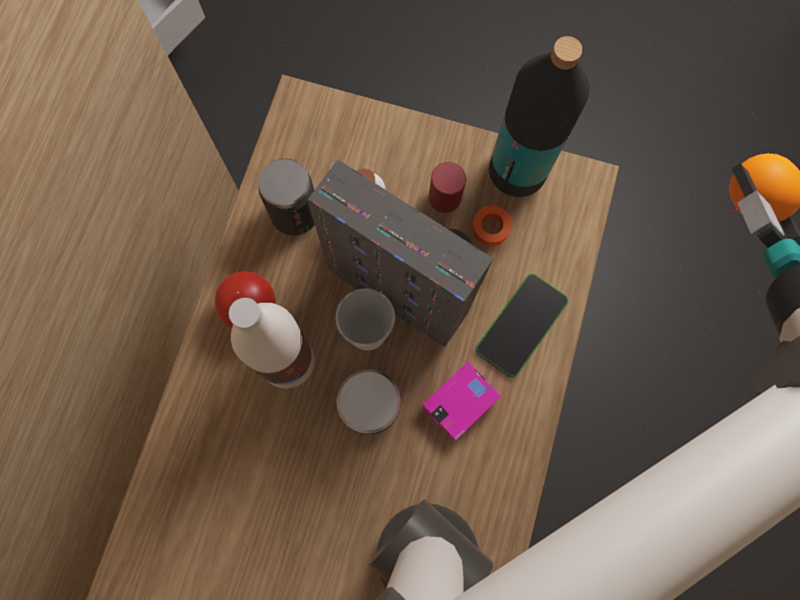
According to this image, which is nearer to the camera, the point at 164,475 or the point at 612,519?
the point at 612,519

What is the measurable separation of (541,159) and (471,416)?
1.148 ft

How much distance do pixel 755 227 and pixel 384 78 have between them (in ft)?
4.817

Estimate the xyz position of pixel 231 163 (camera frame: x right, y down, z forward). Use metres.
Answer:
(-0.445, -0.361, 1.898)

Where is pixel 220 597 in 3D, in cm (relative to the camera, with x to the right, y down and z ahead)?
(-23.1, 38.2, 92.3)

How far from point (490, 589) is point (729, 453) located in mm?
189

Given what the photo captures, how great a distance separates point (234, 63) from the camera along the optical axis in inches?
77.53

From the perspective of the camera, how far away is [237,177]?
1.889m

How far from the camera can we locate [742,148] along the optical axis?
192.8 cm

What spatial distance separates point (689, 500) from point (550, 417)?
0.510 metres

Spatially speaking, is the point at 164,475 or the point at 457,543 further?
the point at 164,475

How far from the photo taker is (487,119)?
6.360 ft

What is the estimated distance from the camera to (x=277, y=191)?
0.931 metres

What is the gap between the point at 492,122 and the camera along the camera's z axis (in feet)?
6.354

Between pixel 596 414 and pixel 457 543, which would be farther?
pixel 596 414

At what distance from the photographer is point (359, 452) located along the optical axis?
969 millimetres

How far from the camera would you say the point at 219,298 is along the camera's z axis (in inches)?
37.39
